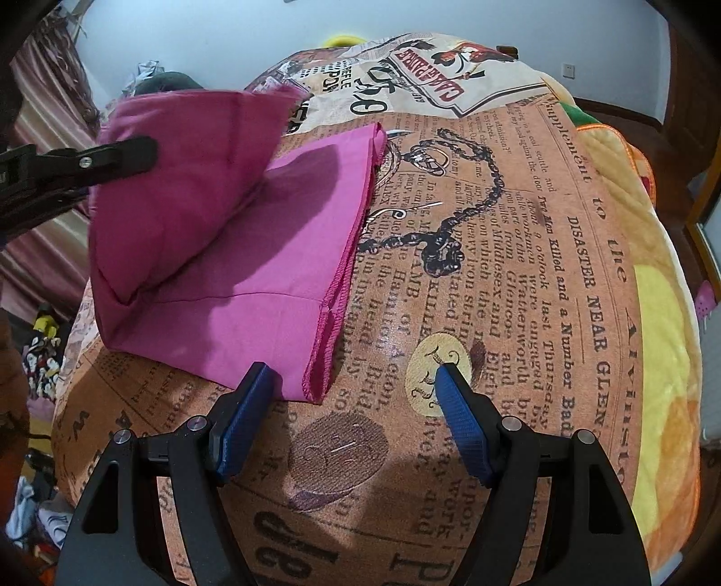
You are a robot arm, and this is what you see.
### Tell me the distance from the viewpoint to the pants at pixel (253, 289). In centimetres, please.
14.5 centimetres

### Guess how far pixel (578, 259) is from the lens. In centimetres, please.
14.0 centimetres

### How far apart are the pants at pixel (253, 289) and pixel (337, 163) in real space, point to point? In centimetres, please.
13.3 centimetres

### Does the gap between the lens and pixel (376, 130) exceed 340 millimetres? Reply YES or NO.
NO

